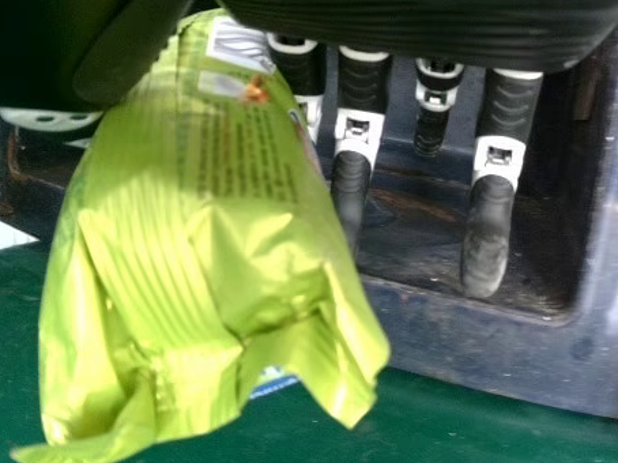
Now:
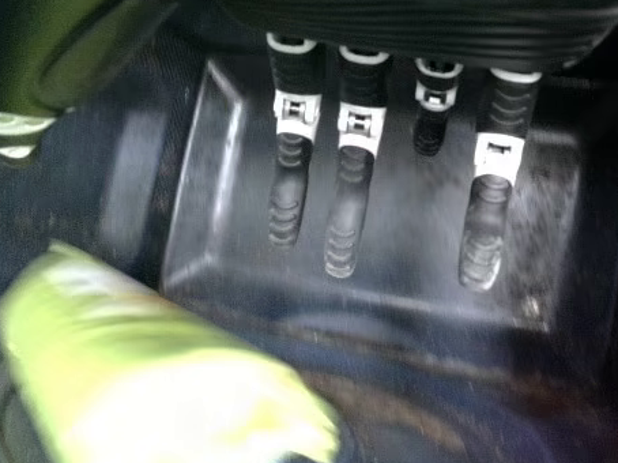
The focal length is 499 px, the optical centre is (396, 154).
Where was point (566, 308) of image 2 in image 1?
[531, 147]
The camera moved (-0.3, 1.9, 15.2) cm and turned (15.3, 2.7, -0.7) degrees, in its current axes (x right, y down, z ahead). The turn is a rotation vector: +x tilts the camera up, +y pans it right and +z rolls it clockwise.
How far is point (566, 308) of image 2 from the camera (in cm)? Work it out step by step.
In image 1: (531, 147)
Lens distortion: too large to triangulate
Depth by eye ≈ 29.5 cm
